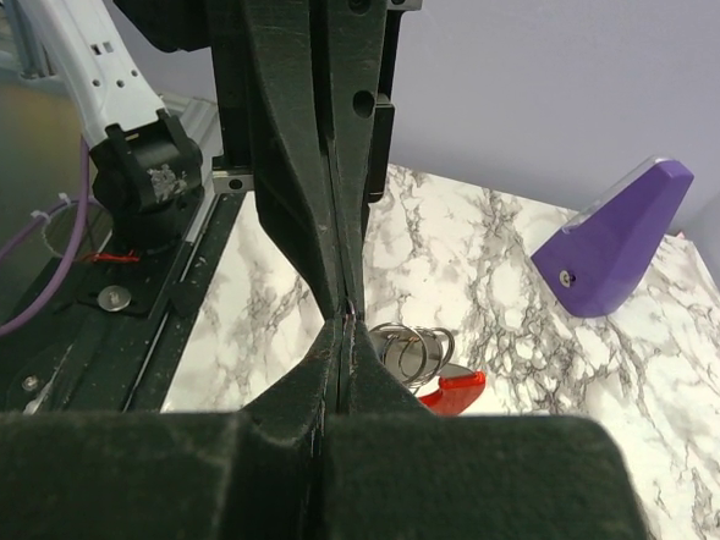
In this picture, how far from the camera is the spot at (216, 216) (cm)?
It's about 58.0 centimetres away.
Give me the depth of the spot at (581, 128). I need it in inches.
It's about 27.5 inches away.
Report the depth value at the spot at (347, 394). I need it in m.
Maybe 0.090 metres.
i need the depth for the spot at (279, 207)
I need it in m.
It's about 0.202 metres away.
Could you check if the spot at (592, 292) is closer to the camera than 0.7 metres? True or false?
true
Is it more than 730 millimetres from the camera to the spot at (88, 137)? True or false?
false
